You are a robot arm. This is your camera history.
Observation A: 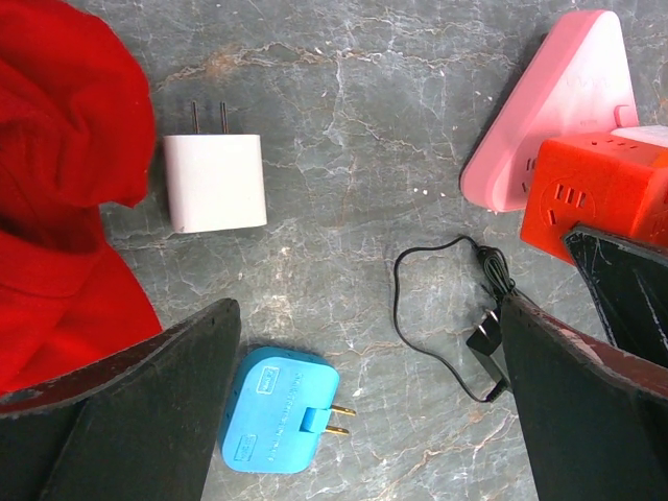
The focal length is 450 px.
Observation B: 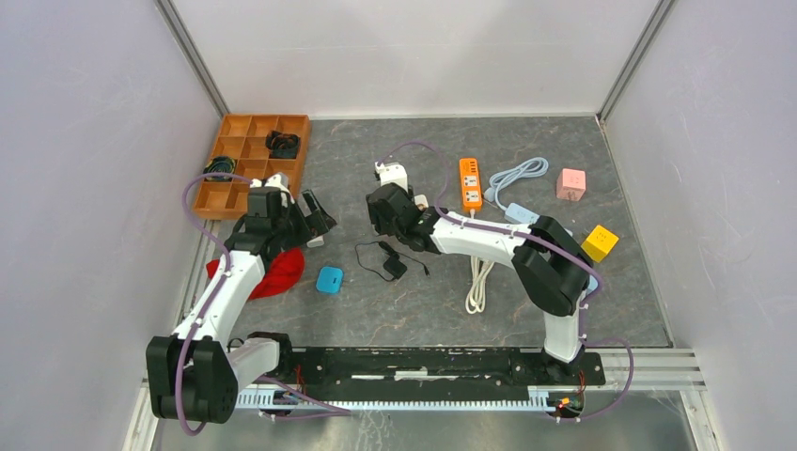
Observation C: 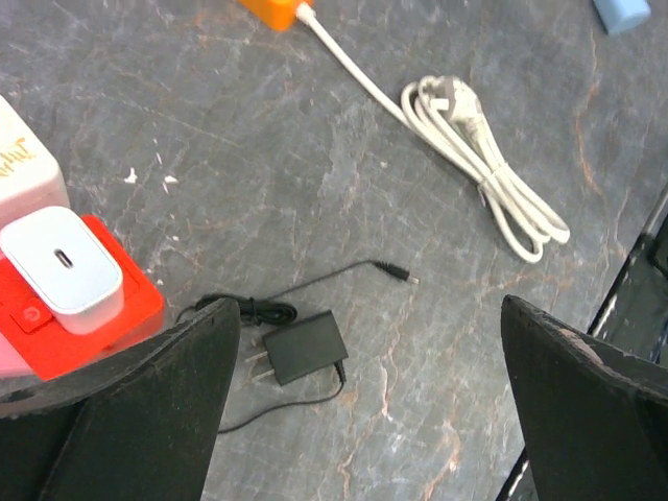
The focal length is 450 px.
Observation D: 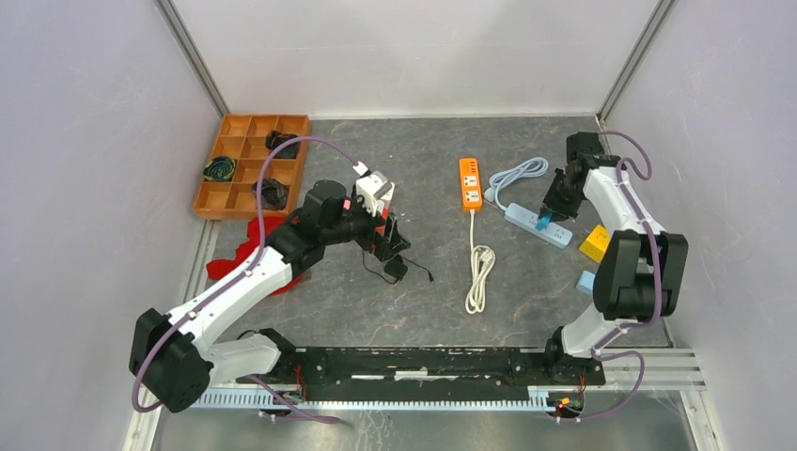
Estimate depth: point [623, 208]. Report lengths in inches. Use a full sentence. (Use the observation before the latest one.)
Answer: From the look of it, point [623, 208] is 15.8 inches from the camera.
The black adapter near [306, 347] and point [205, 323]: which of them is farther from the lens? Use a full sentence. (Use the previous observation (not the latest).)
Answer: Ranking the black adapter near [306, 347] and point [205, 323] by depth, the farther comes out as the black adapter near [306, 347].
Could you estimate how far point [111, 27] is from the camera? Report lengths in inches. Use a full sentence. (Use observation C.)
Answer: The estimated depth of point [111, 27] from the camera is 13.4 inches.
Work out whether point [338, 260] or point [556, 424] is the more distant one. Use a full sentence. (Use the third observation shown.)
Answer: Looking at point [338, 260] and point [556, 424], the one further back is point [338, 260].
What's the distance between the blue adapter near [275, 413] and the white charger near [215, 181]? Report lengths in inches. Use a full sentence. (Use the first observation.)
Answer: A string stretched from the blue adapter near [275, 413] to the white charger near [215, 181] would measure 5.0 inches.
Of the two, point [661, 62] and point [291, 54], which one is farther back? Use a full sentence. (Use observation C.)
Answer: Of point [661, 62] and point [291, 54], the more distant from the viewpoint is point [661, 62].
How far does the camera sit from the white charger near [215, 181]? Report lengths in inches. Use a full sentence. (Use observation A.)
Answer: Relative to the camera, the white charger near [215, 181] sits at a depth of 8.0 inches.
